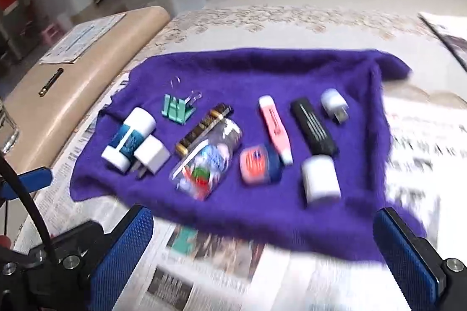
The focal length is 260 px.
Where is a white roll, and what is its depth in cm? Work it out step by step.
Pixel: (320, 180)
Endpoints: (315, 155), (324, 201)
Span in pixels = sqrt((324 - 315)^2 + (201 - 155)^2) = 47 px
Actual span: about 3.8 cm
Depth = focal length * actual span / span in pixels = 260 * 3.8 / 47 = 21.0 cm
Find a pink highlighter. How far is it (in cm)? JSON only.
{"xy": [278, 134], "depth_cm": 25.3}
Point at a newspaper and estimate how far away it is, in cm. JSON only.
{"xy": [82, 36], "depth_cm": 52.9}
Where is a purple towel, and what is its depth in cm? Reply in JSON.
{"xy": [269, 213], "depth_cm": 18.4}
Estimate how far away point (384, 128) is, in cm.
21.0
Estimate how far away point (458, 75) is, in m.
0.28
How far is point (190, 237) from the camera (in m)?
0.22
